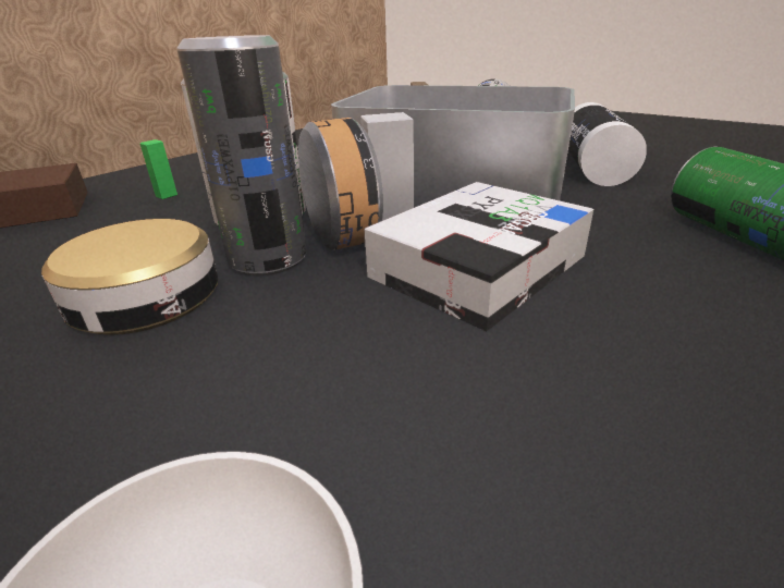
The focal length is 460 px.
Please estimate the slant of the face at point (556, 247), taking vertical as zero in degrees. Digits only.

0

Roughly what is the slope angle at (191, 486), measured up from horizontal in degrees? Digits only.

80

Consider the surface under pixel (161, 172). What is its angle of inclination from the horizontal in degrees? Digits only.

89

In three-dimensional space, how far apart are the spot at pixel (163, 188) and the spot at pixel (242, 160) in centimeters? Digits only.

21.9

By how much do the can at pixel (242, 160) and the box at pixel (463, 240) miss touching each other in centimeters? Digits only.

4.9

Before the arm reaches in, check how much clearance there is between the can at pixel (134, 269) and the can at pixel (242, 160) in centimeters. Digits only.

0.9

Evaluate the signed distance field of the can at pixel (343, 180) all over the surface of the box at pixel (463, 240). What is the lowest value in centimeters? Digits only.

0.9

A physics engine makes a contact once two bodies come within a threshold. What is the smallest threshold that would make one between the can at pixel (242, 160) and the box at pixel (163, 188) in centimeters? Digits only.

16.0

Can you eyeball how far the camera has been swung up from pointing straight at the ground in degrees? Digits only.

59

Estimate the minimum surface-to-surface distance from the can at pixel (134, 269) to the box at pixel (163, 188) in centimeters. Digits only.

14.8

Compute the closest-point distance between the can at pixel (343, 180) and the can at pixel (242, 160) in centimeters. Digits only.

1.2

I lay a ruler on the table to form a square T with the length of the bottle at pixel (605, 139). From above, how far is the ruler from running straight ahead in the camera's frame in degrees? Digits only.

81

